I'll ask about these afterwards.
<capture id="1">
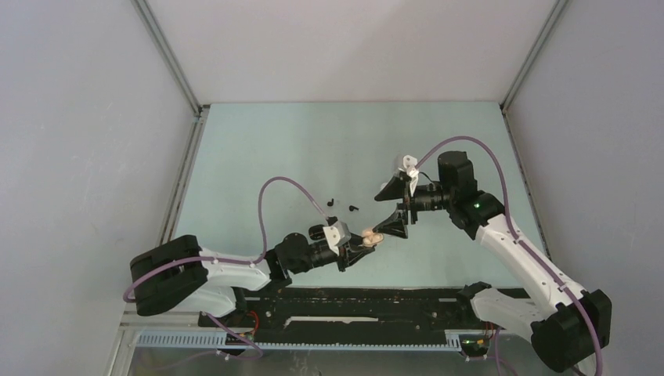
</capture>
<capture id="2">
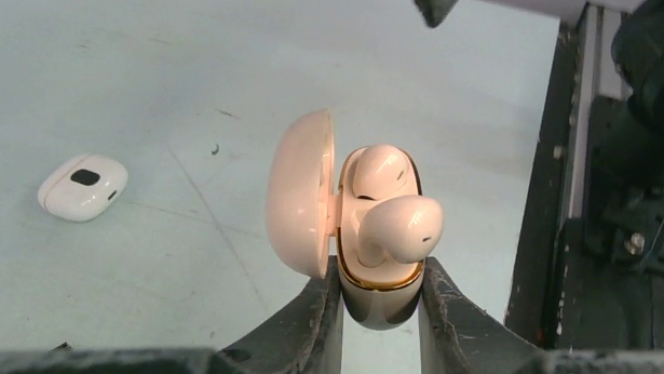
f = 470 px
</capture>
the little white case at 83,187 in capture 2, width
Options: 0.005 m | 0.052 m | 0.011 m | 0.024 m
0.052 m
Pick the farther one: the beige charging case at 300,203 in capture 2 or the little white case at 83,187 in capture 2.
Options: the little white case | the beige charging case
the little white case
